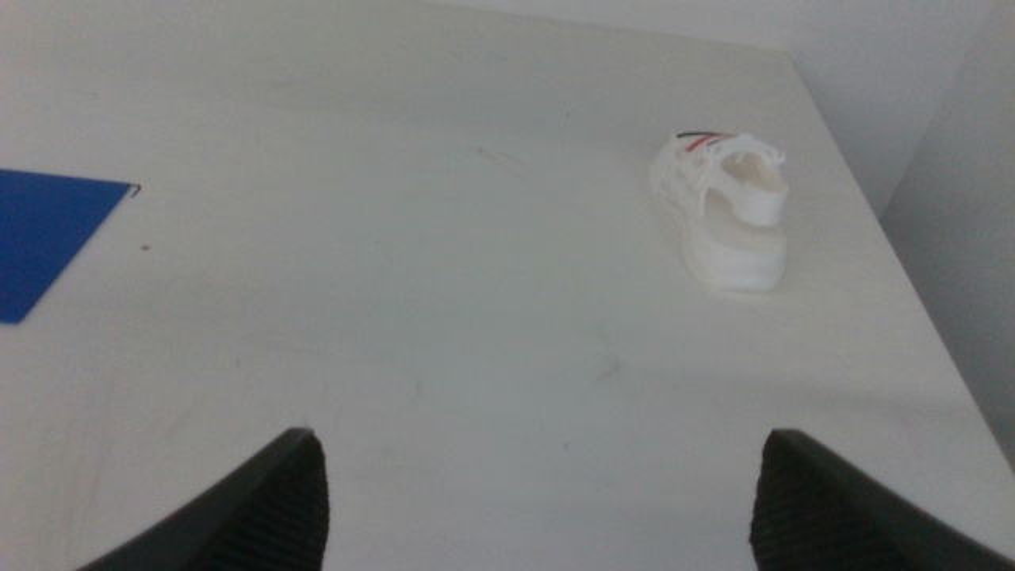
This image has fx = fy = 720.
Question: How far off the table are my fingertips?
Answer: 0.126m

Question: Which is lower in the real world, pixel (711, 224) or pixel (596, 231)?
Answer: pixel (596, 231)

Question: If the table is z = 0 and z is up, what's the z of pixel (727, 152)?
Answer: 0.056m

